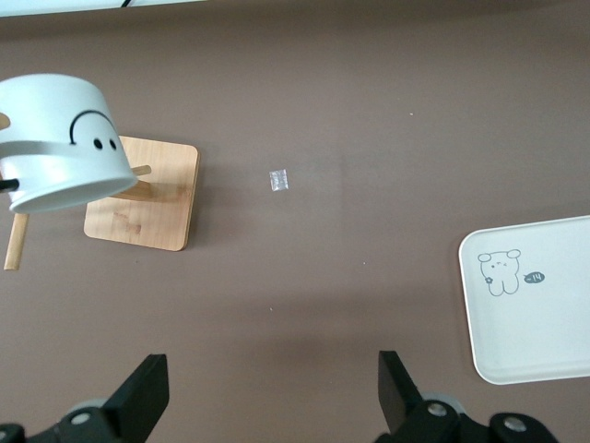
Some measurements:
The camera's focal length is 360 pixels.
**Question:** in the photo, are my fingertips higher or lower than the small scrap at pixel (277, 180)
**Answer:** lower

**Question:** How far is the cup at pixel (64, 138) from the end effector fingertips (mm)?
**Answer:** 226 mm

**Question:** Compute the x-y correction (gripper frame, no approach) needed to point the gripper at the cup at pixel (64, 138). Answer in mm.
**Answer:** left 161 mm, up 117 mm

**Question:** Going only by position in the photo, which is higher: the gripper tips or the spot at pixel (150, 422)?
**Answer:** the gripper tips

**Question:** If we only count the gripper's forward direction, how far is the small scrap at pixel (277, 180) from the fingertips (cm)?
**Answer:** 37.8 cm

